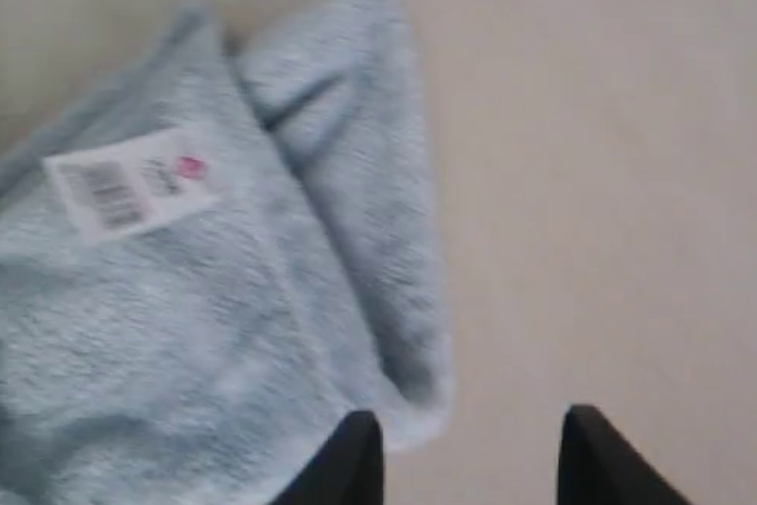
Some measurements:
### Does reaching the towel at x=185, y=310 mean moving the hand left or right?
The answer is left.

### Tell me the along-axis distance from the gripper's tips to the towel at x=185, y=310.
0.110 meters ahead.

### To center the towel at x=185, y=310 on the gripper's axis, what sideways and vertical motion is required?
It's 0.085 meters to the left and 0.023 meters down in the gripper's frame.

